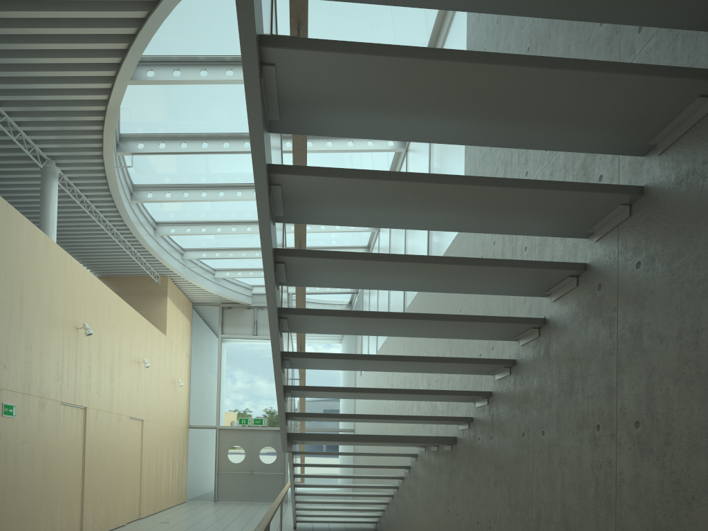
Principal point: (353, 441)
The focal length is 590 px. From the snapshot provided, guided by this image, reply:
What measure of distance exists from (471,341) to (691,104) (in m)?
2.86

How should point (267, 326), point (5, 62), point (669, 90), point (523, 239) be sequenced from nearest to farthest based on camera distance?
point (669, 90) → point (523, 239) → point (5, 62) → point (267, 326)

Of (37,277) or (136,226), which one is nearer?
(37,277)

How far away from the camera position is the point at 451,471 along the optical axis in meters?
5.46

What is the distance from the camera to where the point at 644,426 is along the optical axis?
2344 millimetres

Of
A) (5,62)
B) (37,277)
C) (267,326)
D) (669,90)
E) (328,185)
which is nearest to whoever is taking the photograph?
(669,90)

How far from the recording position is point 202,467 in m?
16.7

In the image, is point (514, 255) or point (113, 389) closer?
point (514, 255)

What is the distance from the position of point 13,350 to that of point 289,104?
5.88 meters

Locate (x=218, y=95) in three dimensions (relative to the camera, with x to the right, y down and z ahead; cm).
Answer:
(-173, -439, 746)

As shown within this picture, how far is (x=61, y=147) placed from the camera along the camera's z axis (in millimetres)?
7710

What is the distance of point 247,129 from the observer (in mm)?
8314

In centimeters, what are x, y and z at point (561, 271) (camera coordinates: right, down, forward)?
(102, -83, 288)

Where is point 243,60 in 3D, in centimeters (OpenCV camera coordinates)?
(-34, -115, 178)

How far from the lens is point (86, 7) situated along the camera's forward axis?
17.2 feet

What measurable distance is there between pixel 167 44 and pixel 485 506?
6.07 meters

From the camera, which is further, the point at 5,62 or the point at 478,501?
the point at 5,62

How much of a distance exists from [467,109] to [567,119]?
379 mm

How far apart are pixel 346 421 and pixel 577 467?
2.48 metres

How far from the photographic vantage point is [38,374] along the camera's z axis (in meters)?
7.32

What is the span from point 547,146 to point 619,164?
1.57 ft

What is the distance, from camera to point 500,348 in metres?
4.13

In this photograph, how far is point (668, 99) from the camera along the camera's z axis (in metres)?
2.01
